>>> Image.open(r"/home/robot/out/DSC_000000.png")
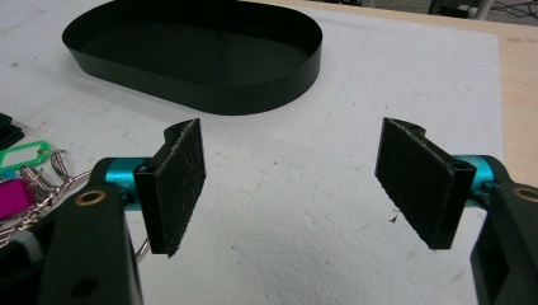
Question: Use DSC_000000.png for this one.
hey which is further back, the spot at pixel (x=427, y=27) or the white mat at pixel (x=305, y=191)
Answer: spot at pixel (x=427, y=27)

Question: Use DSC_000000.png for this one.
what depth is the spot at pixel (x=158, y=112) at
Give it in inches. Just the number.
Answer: 9.6

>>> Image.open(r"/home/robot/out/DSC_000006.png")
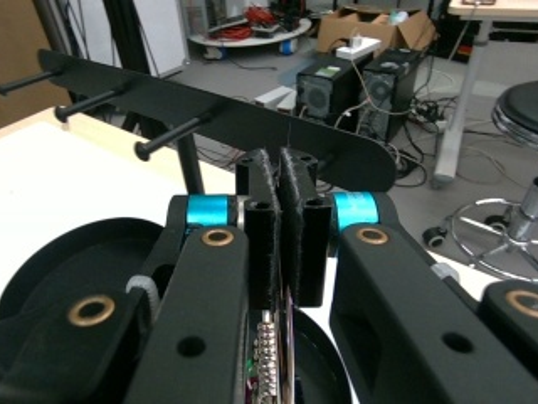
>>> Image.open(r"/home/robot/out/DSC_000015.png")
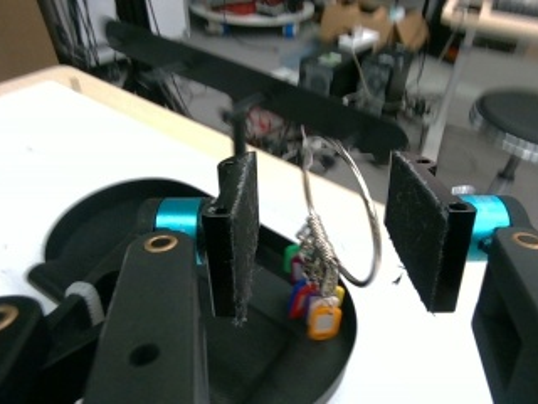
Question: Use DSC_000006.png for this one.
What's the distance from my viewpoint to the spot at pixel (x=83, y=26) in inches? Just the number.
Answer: 44.2

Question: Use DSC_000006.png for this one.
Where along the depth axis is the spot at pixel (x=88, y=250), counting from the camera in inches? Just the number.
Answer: 13.9

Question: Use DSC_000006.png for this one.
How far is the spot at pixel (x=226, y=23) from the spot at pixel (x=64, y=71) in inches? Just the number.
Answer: 114.7

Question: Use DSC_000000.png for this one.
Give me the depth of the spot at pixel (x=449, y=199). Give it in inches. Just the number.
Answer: 2.8

